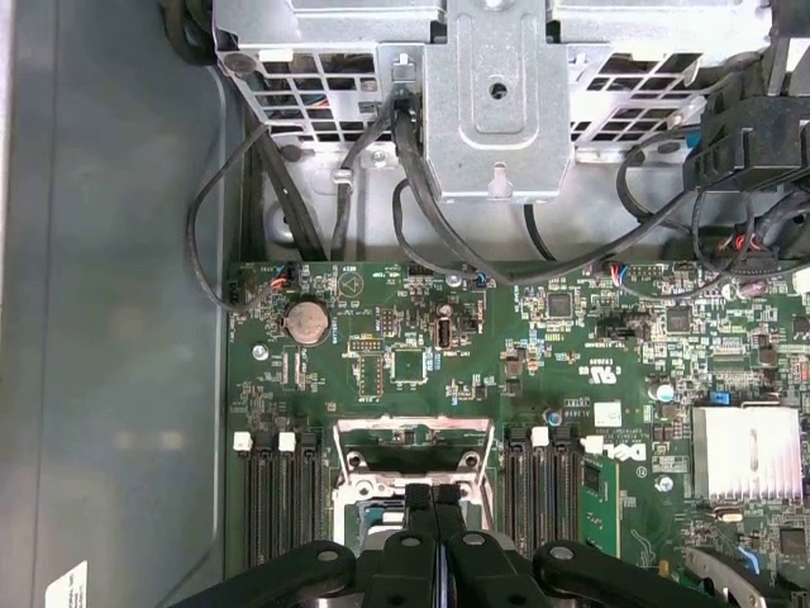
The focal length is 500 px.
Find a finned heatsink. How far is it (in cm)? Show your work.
Position in the image: (747, 446)
Edges: (695, 453), (800, 453)
Size in the image = 800 - 695 = 105 px
Real size ~ 4.8 cm
Depth = focal length * real size / size in the image = 500 * 4.8 / 105 = 22.9 cm
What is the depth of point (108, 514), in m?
0.152
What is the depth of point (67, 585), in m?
0.134
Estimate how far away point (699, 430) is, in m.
0.236
